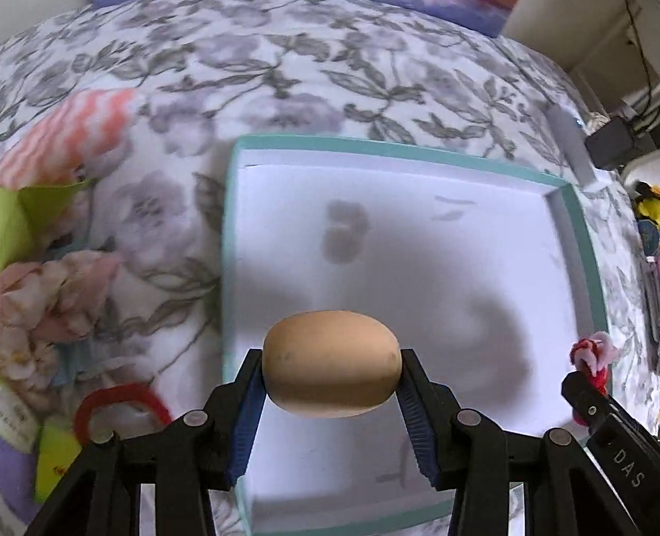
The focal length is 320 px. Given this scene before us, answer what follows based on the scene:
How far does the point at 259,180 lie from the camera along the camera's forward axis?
0.199 metres

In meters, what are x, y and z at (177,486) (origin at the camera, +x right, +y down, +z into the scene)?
(-0.031, 0.045, 0.049)

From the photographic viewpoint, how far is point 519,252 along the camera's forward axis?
0.225 metres

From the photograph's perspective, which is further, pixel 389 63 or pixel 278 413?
pixel 389 63

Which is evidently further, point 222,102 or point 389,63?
point 389,63

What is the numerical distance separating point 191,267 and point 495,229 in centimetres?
21.7

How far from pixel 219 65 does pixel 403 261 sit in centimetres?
22.4

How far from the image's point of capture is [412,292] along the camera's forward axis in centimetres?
19.7

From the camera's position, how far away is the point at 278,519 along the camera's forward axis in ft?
0.466

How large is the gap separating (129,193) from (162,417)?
14.4 centimetres

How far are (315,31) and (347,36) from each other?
0.033 m

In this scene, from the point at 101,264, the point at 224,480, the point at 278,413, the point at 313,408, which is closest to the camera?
the point at 224,480

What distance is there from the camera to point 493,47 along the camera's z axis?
33.4cm

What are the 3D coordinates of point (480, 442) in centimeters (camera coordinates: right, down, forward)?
(3.6, 4.1, 6.2)

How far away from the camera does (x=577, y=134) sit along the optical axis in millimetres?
273

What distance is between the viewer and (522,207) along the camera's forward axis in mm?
241

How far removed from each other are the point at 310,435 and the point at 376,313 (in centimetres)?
8.1

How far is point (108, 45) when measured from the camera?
21.9 centimetres

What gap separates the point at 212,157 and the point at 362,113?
0.121 m

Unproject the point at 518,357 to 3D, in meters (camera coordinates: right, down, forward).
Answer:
(0.137, 0.065, 0.199)

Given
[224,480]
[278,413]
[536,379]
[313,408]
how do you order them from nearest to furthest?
[224,480] → [313,408] → [278,413] → [536,379]

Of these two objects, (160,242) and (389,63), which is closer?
(160,242)

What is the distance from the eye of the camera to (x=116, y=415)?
0.142 metres
